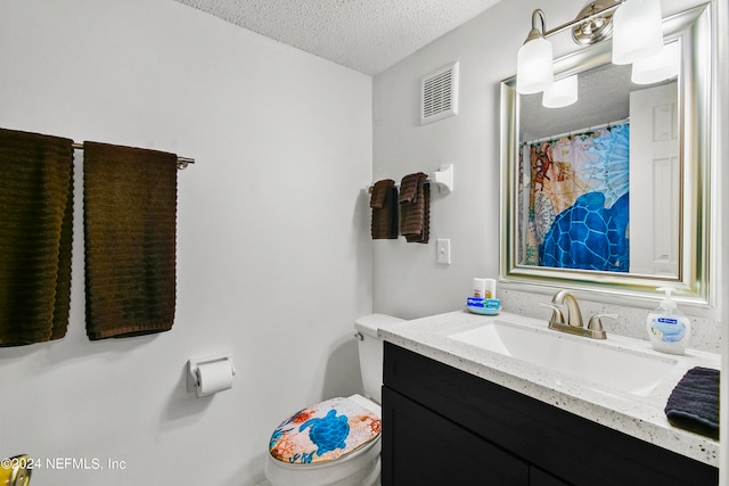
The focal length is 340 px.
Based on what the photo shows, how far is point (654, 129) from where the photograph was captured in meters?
1.00

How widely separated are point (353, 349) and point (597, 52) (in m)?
1.73

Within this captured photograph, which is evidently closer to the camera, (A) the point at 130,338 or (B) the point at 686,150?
(B) the point at 686,150

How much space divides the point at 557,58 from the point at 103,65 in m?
1.66

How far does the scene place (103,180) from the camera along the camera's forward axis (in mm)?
1211

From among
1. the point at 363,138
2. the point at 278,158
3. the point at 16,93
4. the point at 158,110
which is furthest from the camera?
the point at 363,138

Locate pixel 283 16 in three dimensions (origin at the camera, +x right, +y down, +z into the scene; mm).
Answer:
(-358, -998, 1505)

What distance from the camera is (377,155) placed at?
2.04 metres

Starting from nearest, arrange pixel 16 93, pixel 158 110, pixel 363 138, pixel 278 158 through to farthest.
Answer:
pixel 16 93
pixel 158 110
pixel 278 158
pixel 363 138

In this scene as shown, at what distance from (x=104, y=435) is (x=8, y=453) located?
0.83ft

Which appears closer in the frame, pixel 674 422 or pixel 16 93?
pixel 674 422

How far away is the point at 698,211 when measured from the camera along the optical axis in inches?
36.1

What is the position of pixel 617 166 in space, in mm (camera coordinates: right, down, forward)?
(793, -239, 1069)

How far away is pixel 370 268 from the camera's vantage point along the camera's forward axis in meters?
2.06

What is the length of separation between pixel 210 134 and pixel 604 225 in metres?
1.57

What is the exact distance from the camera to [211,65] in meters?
1.50

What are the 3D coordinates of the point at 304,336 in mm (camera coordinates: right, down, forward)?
(-314, 491, 1796)

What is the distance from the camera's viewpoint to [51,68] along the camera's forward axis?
3.90ft

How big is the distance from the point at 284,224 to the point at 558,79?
51.3 inches

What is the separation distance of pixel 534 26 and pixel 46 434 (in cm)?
217

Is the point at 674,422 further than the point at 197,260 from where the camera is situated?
No

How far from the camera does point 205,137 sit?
149 cm

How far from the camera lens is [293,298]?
1.76 metres
